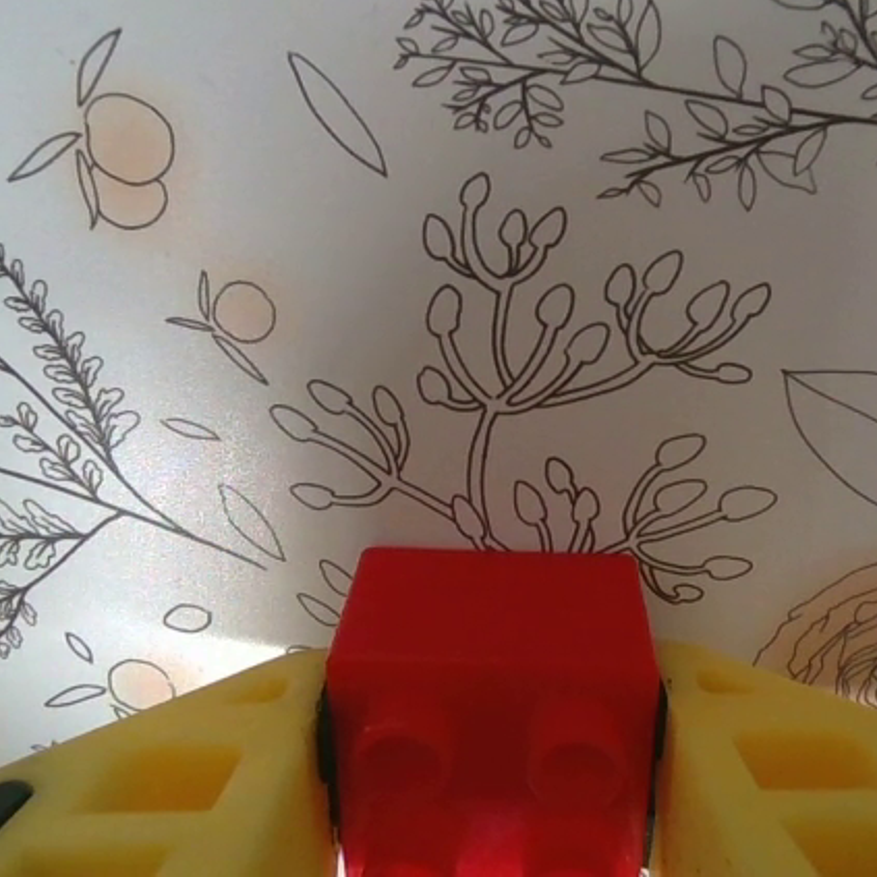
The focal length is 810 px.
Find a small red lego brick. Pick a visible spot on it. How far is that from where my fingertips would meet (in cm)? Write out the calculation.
Where the fingertips would meet: at (489, 687), depth: about 9.3 cm
Small red lego brick: at (494, 681), depth: about 7.7 cm
Ahead = object depth - fingertip depth = 7.7 - 9.3 = -1.6 cm
Right of the fingertips: about 0.0 cm
Down from the fingertips: about -0.7 cm
Straight-line distance = sqrt(ahead^2 + right^2 + down^2) = sqrt((-1.6)^2 + 0.0^2 + (-0.7)^2) = 1.7 cm
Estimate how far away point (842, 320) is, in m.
0.081
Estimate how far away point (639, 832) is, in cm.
8.1
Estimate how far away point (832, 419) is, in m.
0.085
